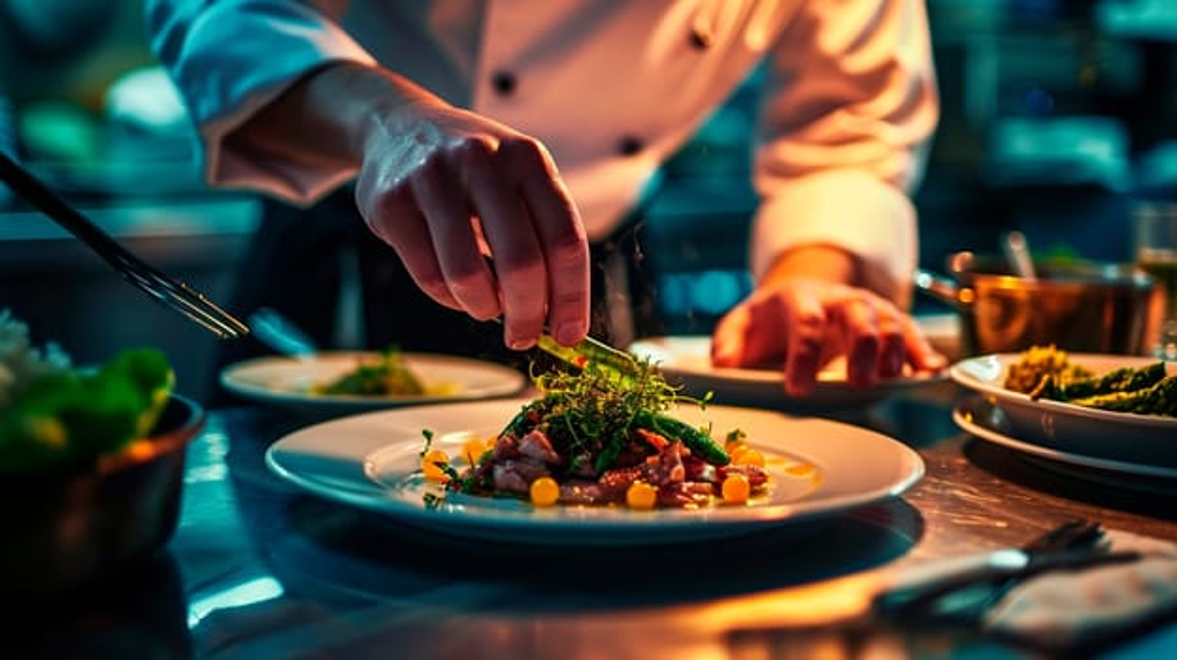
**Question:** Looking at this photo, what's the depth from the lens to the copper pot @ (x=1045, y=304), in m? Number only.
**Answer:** 1.213

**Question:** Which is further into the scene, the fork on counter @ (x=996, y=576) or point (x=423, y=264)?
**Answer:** point (x=423, y=264)

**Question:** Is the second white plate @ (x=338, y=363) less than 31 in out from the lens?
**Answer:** nope

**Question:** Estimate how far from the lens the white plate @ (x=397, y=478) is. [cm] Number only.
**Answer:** 93.7

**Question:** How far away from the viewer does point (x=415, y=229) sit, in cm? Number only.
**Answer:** 91.2

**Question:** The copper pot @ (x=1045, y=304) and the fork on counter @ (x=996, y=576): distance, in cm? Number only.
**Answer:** 46.6

